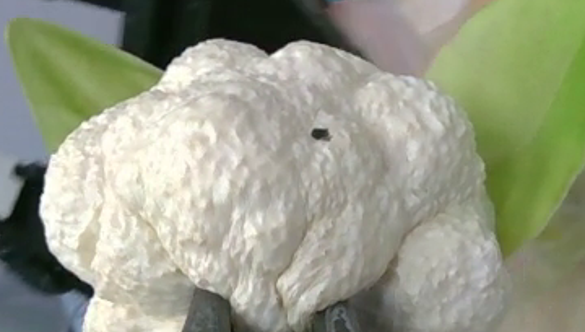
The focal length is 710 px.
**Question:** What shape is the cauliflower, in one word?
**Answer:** Rounded

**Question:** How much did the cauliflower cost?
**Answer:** Can't tell from the photo.

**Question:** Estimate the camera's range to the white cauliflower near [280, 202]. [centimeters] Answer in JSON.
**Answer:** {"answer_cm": 12.4}

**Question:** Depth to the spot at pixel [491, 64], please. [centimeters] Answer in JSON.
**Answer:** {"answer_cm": 18.1}

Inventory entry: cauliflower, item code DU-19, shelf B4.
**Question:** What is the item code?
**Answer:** The item code is DU-19.

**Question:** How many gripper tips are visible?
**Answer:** Two gripper tips are visible.

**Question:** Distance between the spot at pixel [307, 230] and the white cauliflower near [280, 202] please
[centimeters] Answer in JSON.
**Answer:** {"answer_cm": 0.9}

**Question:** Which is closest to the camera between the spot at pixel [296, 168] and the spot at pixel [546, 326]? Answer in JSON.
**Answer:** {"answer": "spot at pixel [296, 168]"}

